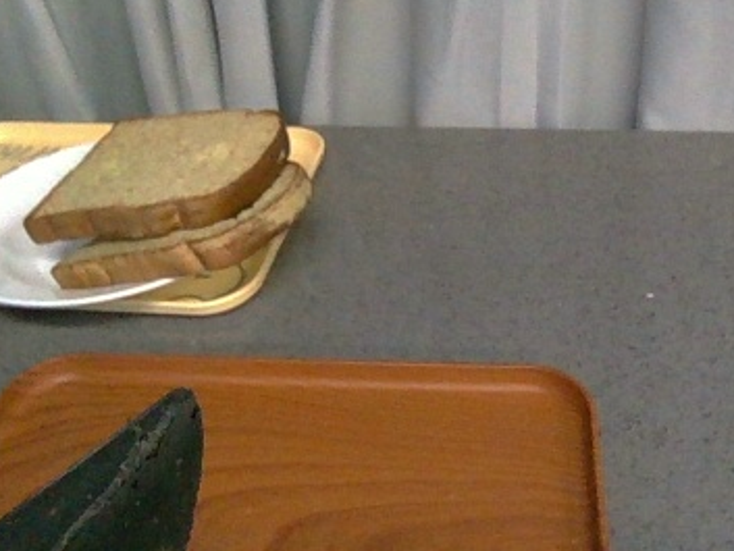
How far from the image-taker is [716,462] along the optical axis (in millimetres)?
389

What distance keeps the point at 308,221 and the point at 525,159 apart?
183 millimetres

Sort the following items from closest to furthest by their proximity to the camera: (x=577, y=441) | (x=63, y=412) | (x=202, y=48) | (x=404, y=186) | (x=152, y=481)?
(x=152, y=481) < (x=577, y=441) < (x=63, y=412) < (x=404, y=186) < (x=202, y=48)

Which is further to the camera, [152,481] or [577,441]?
[577,441]

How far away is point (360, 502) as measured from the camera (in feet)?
1.29

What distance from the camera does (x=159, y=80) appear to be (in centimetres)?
71.9

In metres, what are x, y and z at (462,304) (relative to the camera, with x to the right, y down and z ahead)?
(0.059, 0.018, 0.508)

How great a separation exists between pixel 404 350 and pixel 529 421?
8.9 cm

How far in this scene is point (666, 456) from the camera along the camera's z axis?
39.6 centimetres

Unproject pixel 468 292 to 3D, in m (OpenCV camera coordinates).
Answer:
(0.064, 0.010, 0.517)

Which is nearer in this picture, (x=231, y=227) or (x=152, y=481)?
(x=152, y=481)

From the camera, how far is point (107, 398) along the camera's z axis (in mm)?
471

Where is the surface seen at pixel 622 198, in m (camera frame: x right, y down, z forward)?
(0.189, -0.057, 0.592)

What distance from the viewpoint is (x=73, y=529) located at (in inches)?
3.10

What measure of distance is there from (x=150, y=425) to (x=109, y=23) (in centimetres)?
68.8

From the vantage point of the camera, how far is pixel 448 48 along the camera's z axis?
25.71 inches

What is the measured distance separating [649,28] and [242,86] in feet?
1.11

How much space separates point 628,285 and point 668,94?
0.21 m

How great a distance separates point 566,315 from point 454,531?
16.7cm

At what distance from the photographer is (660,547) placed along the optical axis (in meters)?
0.36

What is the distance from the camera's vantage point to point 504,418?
42.5 cm

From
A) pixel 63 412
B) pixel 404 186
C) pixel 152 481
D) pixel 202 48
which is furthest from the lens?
pixel 202 48

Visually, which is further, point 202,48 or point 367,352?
point 202,48
